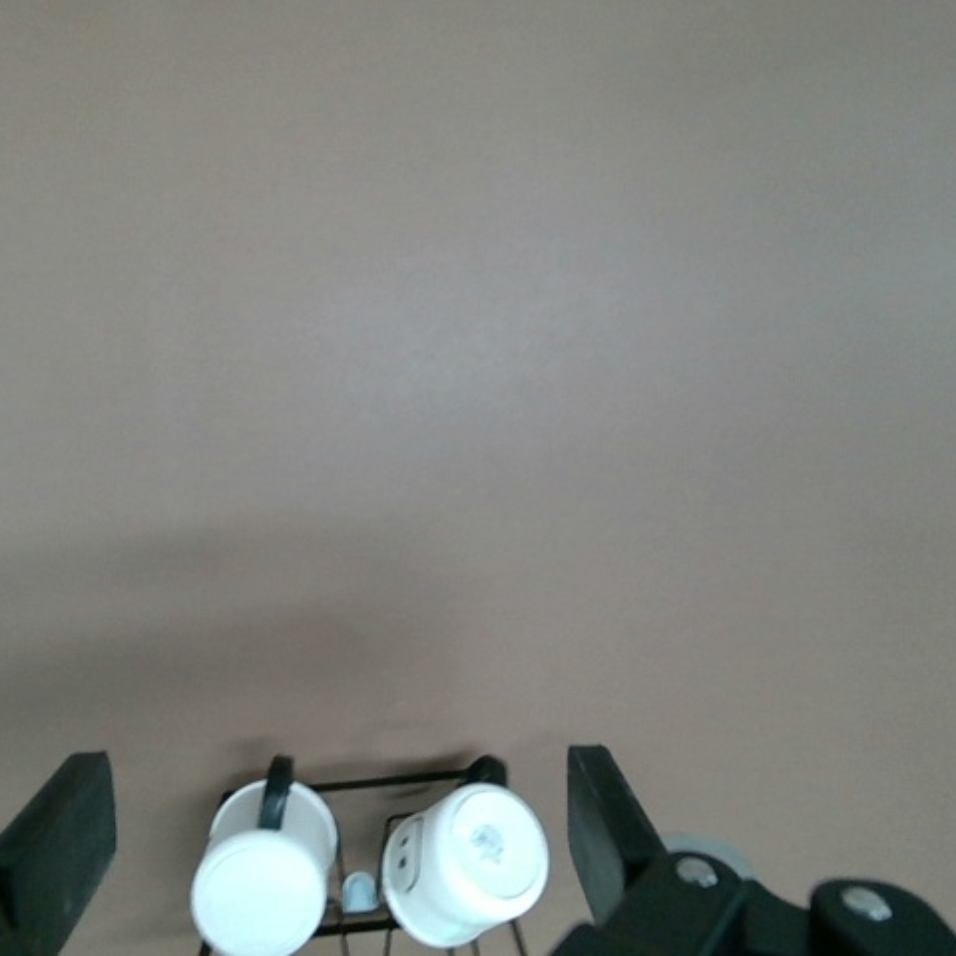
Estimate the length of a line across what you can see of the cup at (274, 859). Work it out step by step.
Real size ≈ 8.3 cm
Edges: (208, 847), (329, 870)
Size in pixels = √((329 − 208)² + (870 − 847)²) = 123 px
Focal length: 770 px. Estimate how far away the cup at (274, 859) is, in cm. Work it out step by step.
Depth = focal length × real size / size in pixels = 770 × 8.3 / 123 = 52.0 cm
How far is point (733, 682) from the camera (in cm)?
66.3
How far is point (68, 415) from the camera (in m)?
0.616
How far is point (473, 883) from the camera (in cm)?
49.4
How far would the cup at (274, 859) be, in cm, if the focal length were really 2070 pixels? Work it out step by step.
Depth = focal length × real size / size in pixels = 2070 × 8.3 / 123 = 139.7 cm
